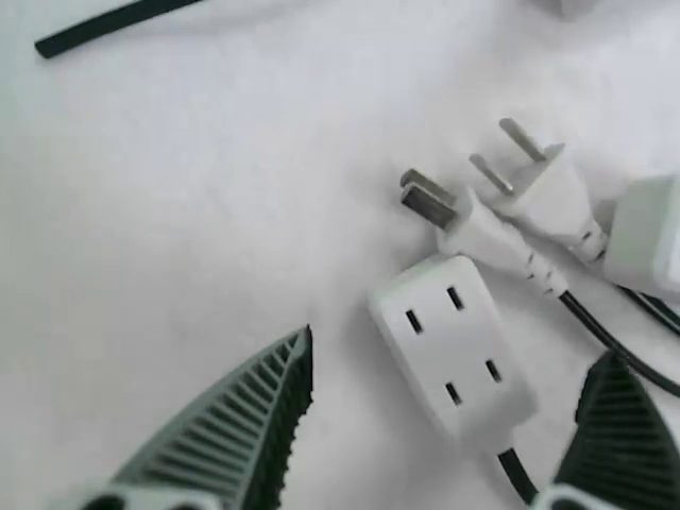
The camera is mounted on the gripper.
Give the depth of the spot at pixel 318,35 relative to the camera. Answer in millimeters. approx. 138 mm
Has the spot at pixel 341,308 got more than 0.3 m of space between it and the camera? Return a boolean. false
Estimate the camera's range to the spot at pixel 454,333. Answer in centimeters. approx. 13.0 cm
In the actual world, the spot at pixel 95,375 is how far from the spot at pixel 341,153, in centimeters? approx. 10.0 cm
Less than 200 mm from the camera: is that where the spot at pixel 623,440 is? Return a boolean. true
